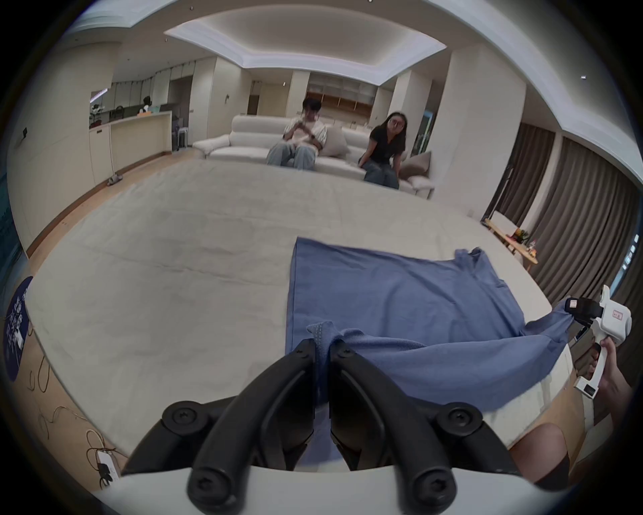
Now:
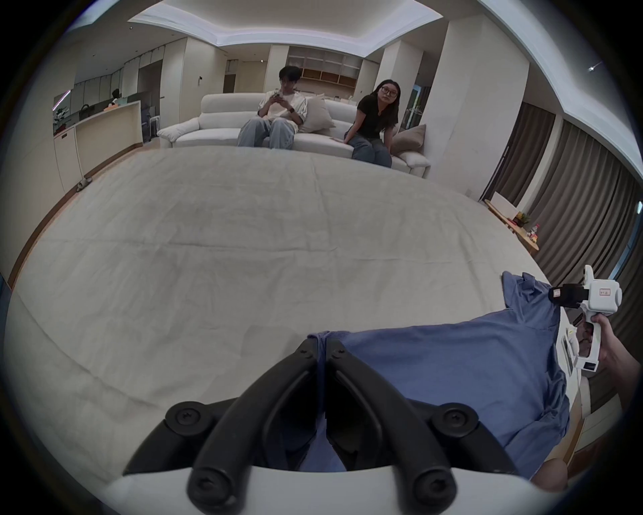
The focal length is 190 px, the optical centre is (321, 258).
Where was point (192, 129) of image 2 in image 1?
[223, 145]
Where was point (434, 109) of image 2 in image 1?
[438, 136]
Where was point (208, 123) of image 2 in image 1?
[238, 141]
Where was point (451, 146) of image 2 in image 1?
[453, 170]
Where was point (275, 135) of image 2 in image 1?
[299, 159]
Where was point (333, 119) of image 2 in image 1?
[349, 145]
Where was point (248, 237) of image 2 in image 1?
[294, 219]
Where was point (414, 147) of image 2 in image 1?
[420, 172]
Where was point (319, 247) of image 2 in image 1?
[335, 227]
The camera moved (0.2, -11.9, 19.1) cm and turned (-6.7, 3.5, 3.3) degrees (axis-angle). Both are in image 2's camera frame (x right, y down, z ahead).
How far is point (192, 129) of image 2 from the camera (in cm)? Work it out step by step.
In image 1: (223, 145)
Lens distortion: too large to triangulate
Depth by eye ~ 141.7 cm
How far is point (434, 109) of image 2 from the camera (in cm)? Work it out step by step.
In image 1: (438, 136)
Lens distortion: too large to triangulate
Depth by eye ~ 130.8 cm
